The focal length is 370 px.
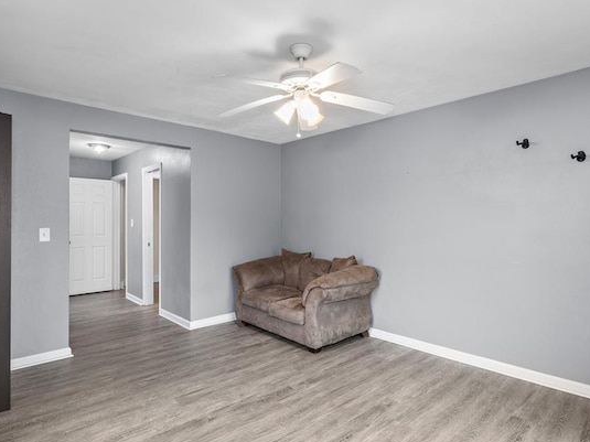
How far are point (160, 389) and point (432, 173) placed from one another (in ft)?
10.2

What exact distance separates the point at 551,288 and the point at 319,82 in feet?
7.92

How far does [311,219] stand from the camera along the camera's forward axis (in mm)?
4981

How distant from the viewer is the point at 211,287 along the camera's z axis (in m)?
4.71

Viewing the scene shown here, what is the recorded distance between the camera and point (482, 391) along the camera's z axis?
9.25 ft

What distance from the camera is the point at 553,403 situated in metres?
2.62

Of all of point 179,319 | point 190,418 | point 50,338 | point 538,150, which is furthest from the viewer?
point 179,319

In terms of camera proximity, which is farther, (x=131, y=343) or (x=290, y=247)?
(x=290, y=247)

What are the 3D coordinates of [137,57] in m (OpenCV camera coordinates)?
(-1.10, -1.14, 2.63)

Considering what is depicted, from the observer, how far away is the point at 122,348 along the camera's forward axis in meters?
3.86

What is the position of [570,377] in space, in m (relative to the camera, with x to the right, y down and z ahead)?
(2.12, 1.20, 2.78)

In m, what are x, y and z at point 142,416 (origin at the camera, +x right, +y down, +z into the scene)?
(-1.03, 1.32, 2.53)

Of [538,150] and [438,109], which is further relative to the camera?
[438,109]

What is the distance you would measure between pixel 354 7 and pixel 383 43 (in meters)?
0.47

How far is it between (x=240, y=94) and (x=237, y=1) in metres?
1.42

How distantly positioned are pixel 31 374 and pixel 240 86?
3.03 metres

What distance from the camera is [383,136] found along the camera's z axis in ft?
13.5

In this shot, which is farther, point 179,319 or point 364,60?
point 179,319

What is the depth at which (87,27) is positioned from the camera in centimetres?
222

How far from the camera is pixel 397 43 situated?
2.38 m

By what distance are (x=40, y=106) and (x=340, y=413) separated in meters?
3.69

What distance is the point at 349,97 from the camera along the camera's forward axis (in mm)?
2473

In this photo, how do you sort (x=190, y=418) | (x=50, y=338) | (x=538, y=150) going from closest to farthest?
(x=190, y=418) < (x=538, y=150) < (x=50, y=338)
